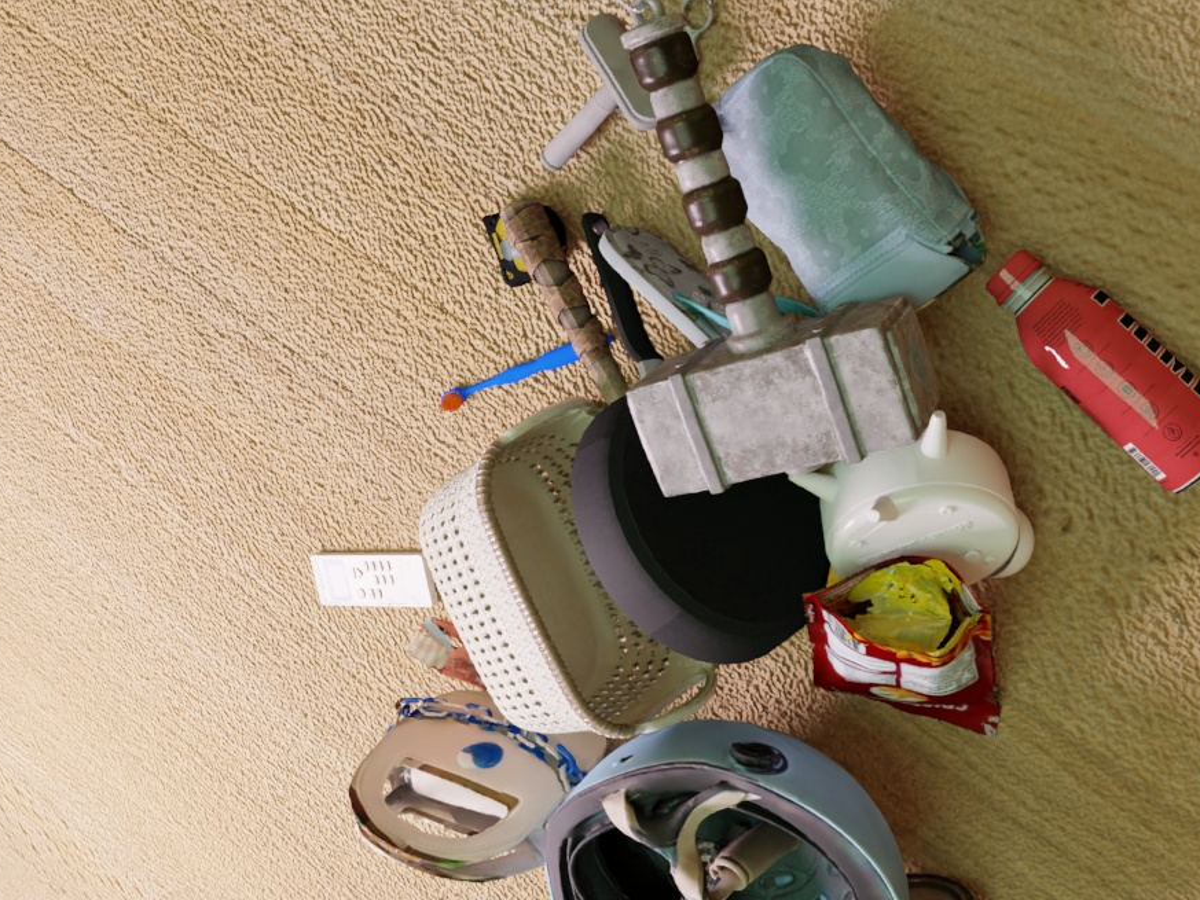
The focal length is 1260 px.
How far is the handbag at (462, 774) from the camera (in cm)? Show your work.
Edges: (349, 788), (542, 858)
Actual size across the view: about 17.0 cm
Apparent size = sqrt((542 - 349)^2 + (858 - 788)^2) = 205 px
Depth = focal length * actual size / apparent size = 1260 * 17.0 / 205 = 104.5 cm
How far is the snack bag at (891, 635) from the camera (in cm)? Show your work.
Edges: (808, 636), (994, 636)
Actual size across the view: about 12.7 cm
Apparent size = 994 - 808 = 186 px
Depth = focal length * actual size / apparent size = 1260 * 12.7 / 186 = 86.0 cm
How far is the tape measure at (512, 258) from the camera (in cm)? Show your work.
Edges: (493, 213), (521, 286)
Actual size across the view: about 6.0 cm
Apparent size = sqrt((521 - 493)^2 + (286 - 213)^2) = 78 px
Depth = focal length * actual size / apparent size = 1260 * 6.0 / 78 = 96.9 cm
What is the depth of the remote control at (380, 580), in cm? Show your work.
Edges: (313, 579), (430, 579)
Actual size across the view: about 10.8 cm
Apparent size = 430 - 313 = 117 px
Depth = focal length * actual size / apparent size = 1260 * 10.8 / 117 = 116.3 cm
